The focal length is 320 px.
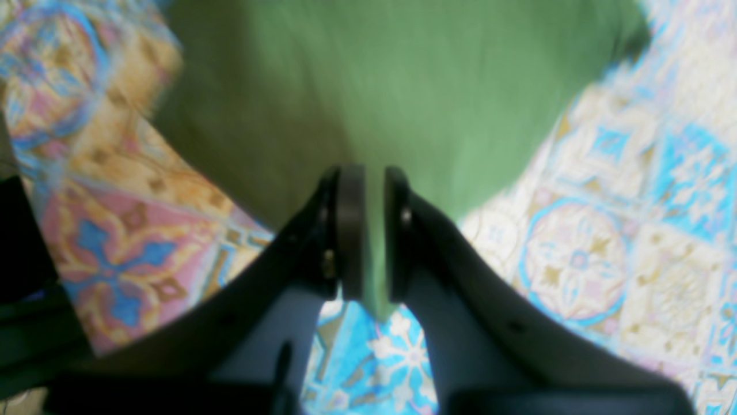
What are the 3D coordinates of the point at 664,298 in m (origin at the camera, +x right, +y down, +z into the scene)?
(0.208, 0.063, 0.219)

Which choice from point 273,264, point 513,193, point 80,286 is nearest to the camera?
point 273,264

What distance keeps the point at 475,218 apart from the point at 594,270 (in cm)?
9.3

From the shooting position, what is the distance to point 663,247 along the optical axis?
0.222 meters

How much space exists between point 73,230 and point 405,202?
0.591 ft

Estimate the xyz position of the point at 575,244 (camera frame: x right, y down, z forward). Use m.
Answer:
(0.140, 0.025, 0.211)

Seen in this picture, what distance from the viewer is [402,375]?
183 millimetres

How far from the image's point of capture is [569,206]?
0.212 meters

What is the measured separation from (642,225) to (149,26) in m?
0.339

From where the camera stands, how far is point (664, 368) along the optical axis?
21.3 cm

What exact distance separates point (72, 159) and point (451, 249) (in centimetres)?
20.4

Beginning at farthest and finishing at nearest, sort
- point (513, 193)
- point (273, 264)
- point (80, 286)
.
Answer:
point (513, 193) → point (80, 286) → point (273, 264)

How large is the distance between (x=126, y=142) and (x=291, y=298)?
0.540 ft

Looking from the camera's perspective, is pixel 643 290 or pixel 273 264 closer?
pixel 273 264

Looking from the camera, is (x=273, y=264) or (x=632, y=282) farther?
(x=632, y=282)

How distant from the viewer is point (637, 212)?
220 mm

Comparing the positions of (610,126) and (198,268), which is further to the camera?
(610,126)

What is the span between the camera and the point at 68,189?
0.166m

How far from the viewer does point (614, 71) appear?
22.2 centimetres

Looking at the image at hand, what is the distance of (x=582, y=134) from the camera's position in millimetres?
216

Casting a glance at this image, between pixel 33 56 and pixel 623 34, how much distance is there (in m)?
0.372

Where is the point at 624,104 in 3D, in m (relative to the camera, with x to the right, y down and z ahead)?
(0.182, -0.074, 0.222)

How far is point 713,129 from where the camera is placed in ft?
0.770
